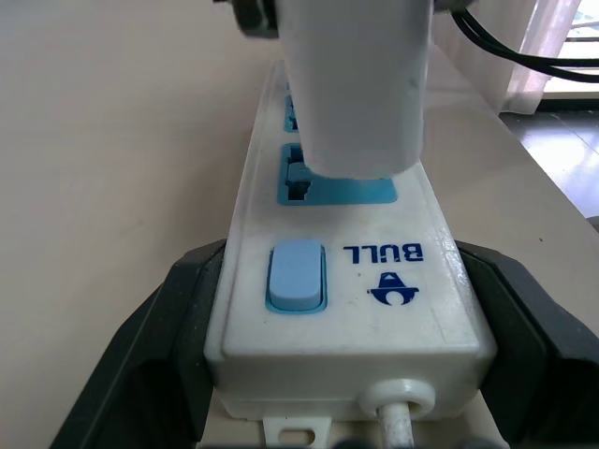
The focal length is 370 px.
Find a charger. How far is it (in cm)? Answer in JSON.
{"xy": [361, 84], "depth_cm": 5.9}
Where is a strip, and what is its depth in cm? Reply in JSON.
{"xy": [345, 282], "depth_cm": 8.1}
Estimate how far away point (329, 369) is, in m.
0.073
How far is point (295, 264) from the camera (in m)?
0.082
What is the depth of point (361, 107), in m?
0.061
